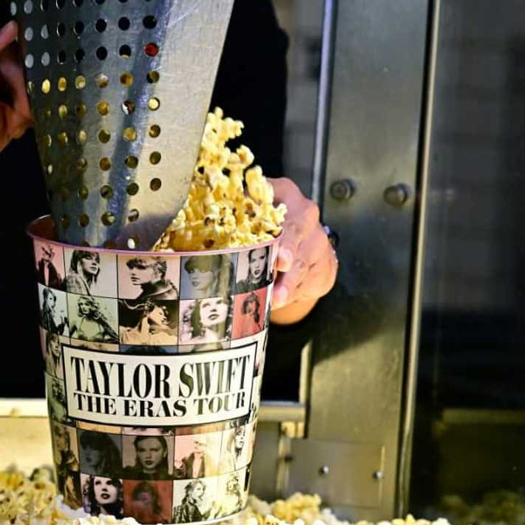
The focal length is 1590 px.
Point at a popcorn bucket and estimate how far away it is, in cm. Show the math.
Position in the image: (153, 375)
Endpoints: (140, 251), (168, 522)
Apparent size = sqrt((168 - 140)^2 + (522 - 251)^2) = 272 px
Actual size ≈ 20.0 cm
Depth = focal length * actual size / apparent size = 1590 * 20.0 / 272 = 116.9 cm
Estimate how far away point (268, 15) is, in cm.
171.5
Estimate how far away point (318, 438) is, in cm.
172.4
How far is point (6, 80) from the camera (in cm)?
128.7
